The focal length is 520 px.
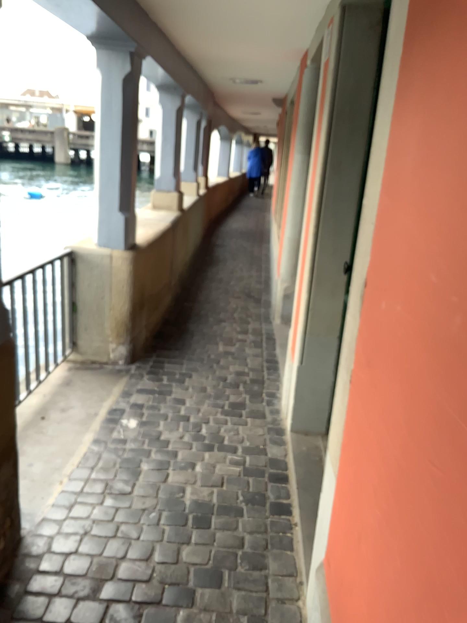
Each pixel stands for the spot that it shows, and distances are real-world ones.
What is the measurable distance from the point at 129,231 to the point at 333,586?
8.04 feet

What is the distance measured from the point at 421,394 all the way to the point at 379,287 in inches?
14.0

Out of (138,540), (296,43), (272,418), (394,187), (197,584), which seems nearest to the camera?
(394,187)

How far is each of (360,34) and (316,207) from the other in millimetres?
708

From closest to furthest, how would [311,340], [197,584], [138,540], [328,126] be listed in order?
1. [197,584]
2. [138,540]
3. [328,126]
4. [311,340]

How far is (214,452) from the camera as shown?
2.45m

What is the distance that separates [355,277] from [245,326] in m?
2.84

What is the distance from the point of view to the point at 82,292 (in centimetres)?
324

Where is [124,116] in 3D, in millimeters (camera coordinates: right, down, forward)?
(-615, -1063, 2965)

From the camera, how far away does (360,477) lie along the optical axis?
3.49 feet

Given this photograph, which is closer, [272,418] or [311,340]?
[311,340]

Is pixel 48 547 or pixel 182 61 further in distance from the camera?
pixel 182 61

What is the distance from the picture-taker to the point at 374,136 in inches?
58.6

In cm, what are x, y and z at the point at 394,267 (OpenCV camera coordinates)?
(30, -7, 96)

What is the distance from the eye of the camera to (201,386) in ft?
10.3

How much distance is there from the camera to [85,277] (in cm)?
322

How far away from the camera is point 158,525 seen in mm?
1952

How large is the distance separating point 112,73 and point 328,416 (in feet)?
7.11

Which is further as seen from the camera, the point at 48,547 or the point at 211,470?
the point at 211,470

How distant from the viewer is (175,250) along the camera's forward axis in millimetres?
4723

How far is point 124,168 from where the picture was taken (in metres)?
3.07

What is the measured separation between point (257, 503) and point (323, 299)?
921mm

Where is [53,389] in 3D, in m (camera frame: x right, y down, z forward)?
(-1.02, 0.48, 2.99)
